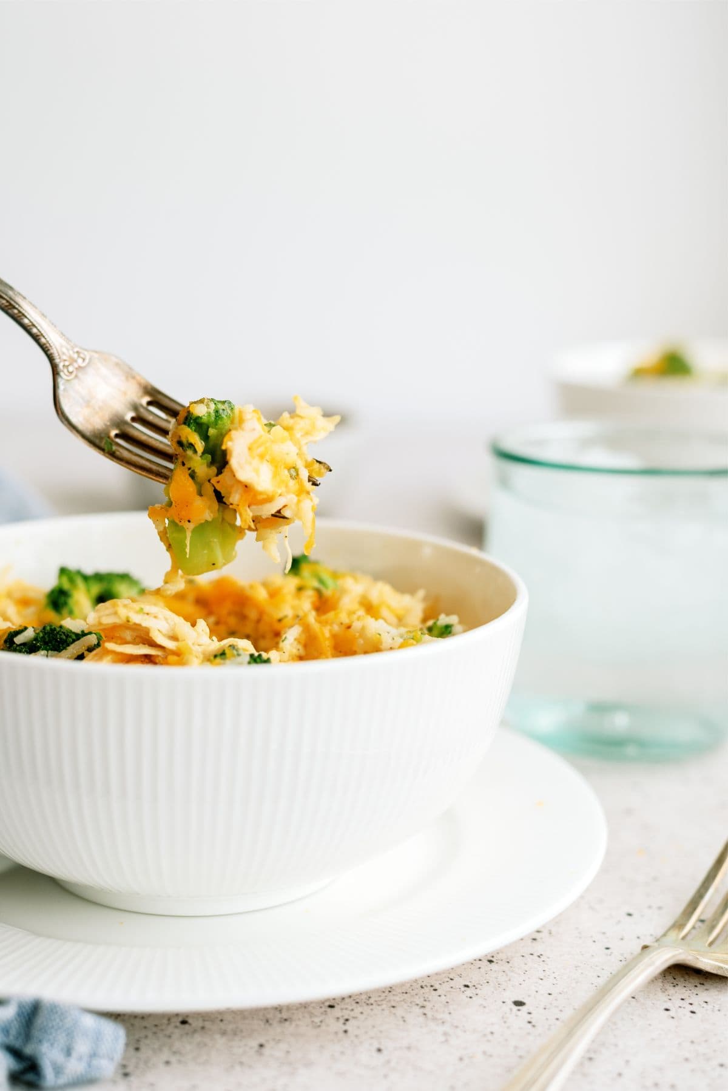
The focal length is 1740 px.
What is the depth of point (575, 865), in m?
0.41
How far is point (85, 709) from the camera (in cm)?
35.2
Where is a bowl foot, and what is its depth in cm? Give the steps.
Pixel: (191, 903)
Edge pixels: (65, 888), (329, 881)
Size in the image = √((329 − 65)² + (888 − 881)²) = 264 px
Real size ≈ 5.9 cm
Depth = focal length × real size / size in the image = 1740 × 5.9 / 264 = 38.9 cm
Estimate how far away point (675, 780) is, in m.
0.51
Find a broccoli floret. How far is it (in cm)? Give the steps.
Pixel: (88, 590)
Edge pixels: (46, 599), (142, 584)
Size in the image = √((142 − 46)² + (599 − 584)²) = 97 px
Real size ≈ 2.6 cm
Depth = focal length × real size / size in the image = 1740 × 2.6 / 97 = 46.6 cm
